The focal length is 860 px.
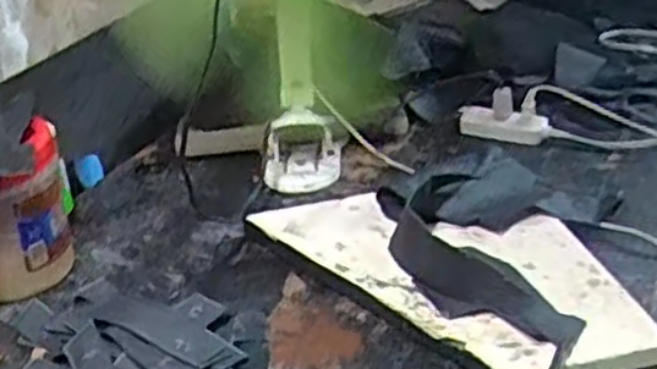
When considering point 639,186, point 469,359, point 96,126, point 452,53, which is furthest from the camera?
point 452,53

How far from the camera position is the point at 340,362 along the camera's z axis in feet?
2.236

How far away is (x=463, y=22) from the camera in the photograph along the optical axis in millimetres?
1246

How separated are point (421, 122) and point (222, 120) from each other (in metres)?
0.247

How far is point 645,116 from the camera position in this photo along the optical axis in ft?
3.372

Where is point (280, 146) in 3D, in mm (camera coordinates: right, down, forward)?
(-55, -45, 997)

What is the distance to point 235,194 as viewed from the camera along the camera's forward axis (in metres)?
0.974

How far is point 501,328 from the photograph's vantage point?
0.670 m

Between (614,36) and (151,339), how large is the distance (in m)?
0.829

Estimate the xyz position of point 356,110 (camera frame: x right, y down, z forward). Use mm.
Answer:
(33, -86, 1006)

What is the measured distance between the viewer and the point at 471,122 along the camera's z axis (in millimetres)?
1050

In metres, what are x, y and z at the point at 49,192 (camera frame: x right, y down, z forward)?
(-0.255, 0.007, 0.778)

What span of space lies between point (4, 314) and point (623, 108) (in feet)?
2.373

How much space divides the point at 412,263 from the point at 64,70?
497 millimetres

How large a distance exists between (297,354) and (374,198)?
8.03 inches

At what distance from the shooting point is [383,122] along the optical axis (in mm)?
1028

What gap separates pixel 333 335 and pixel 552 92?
47.4 cm

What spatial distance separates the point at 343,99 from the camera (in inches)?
38.46

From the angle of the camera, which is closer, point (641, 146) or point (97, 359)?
point (97, 359)

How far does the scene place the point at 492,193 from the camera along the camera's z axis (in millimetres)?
878

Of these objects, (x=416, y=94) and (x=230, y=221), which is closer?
(x=230, y=221)

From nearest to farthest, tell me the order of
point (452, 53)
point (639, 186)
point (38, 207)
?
1. point (38, 207)
2. point (639, 186)
3. point (452, 53)

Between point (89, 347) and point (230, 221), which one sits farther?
point (230, 221)
